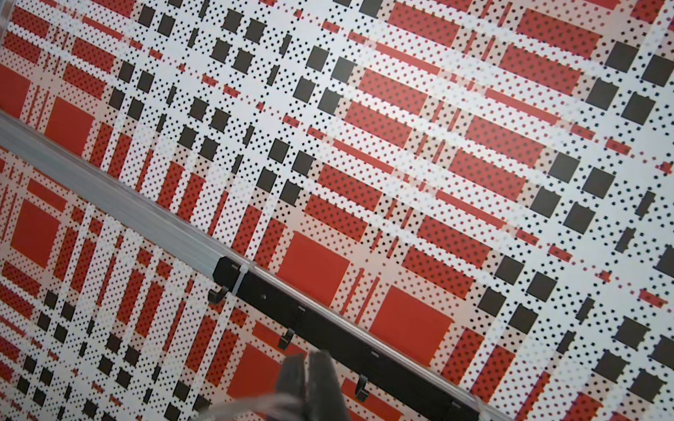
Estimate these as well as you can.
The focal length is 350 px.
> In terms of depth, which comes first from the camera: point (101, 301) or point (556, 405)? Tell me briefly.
Going with point (556, 405).
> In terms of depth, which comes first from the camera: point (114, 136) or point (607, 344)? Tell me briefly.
Going with point (607, 344).
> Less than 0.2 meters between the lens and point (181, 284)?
No.
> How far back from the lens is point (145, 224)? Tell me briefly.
Approximately 0.380 meters.
